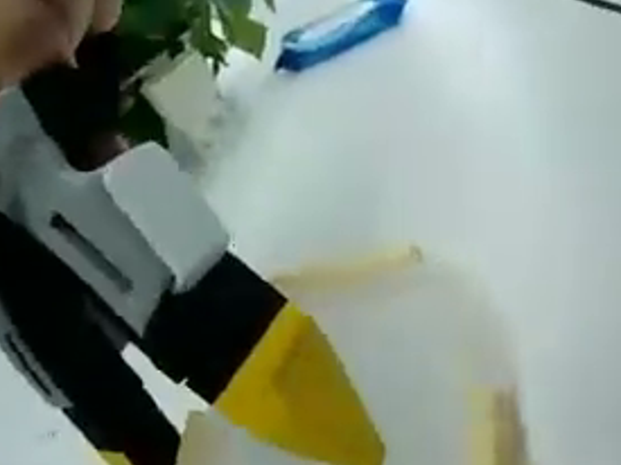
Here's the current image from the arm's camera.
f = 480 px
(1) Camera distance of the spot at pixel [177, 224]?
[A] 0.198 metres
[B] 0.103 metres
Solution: B
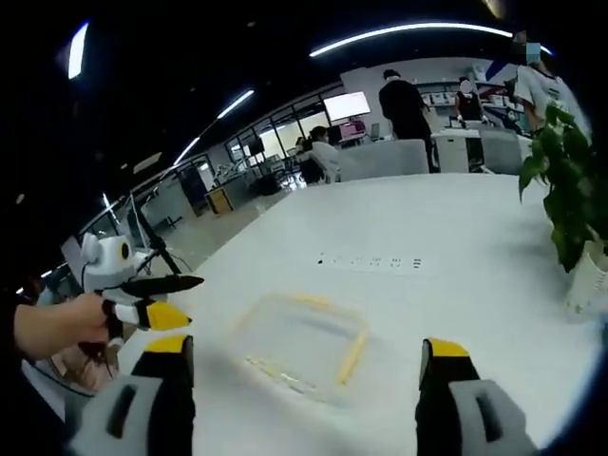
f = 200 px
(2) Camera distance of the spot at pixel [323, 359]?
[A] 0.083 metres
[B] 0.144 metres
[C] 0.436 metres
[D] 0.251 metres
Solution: D
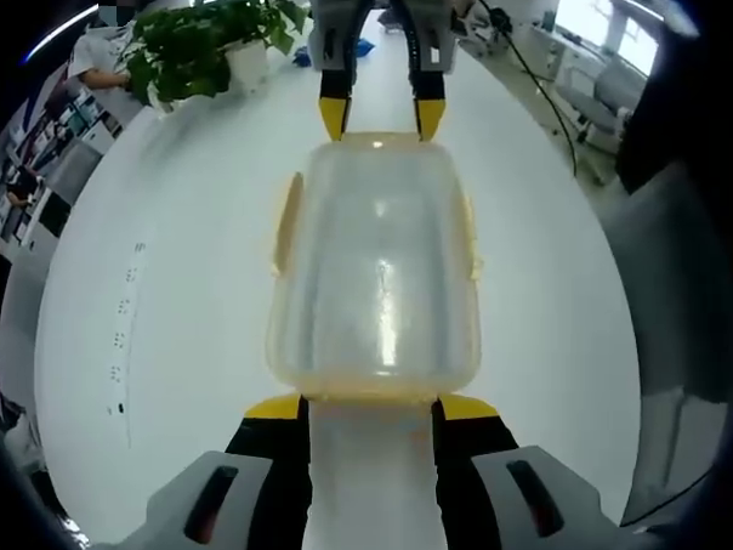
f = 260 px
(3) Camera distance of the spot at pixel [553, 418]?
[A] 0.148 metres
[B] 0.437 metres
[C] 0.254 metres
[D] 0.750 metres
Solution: A
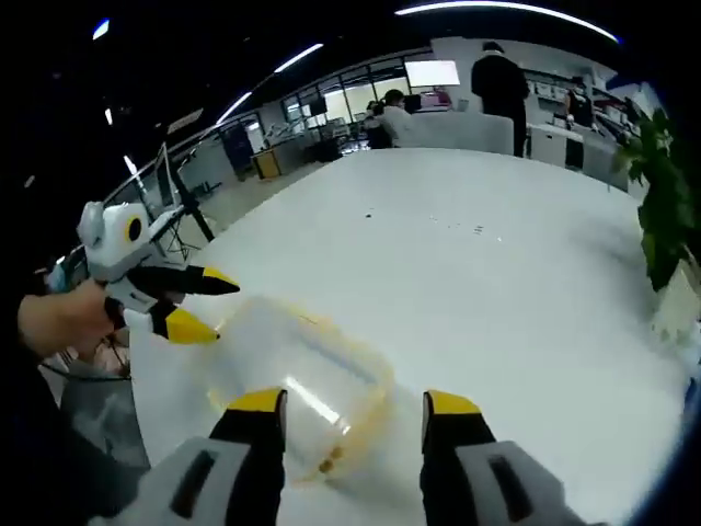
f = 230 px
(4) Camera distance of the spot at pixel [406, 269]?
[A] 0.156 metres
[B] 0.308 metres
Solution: B
